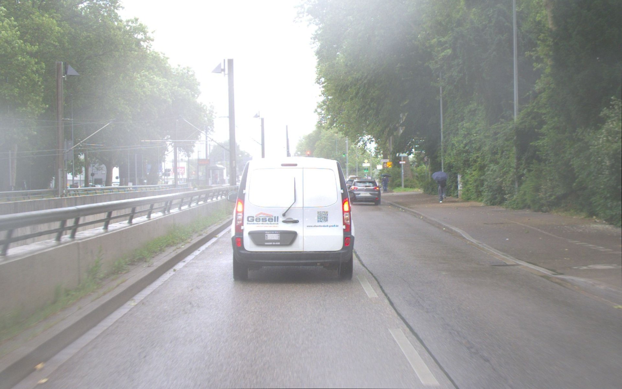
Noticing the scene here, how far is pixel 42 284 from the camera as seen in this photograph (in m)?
10.9

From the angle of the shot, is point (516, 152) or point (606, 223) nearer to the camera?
point (606, 223)

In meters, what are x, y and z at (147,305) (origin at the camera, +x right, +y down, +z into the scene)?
(-1.89, 1.35, 13.07)

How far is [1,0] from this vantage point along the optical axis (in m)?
79.3

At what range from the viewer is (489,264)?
19.7m

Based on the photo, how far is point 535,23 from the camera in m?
50.9

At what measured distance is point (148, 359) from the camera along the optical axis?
920 centimetres

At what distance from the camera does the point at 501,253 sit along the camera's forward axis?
22.4 meters

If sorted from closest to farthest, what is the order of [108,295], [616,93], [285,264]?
[108,295] < [285,264] < [616,93]

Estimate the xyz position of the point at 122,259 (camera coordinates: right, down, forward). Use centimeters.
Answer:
(-270, 99, 1604)

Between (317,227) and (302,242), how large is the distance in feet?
0.97

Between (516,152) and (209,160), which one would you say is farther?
(516,152)

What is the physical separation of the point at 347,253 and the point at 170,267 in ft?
11.7

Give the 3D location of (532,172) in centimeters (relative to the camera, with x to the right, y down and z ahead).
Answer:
(881, -68, 4382)

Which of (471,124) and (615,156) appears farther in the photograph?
(471,124)

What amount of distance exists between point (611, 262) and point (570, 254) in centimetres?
201

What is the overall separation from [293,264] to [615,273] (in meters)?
5.33

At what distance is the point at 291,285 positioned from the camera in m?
15.7

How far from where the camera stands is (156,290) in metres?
14.9

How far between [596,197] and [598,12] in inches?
231

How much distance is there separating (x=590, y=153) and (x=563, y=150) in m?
7.37

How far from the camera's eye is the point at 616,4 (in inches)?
1228

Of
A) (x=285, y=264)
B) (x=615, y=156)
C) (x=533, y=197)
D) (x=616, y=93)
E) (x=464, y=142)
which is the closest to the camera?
(x=285, y=264)
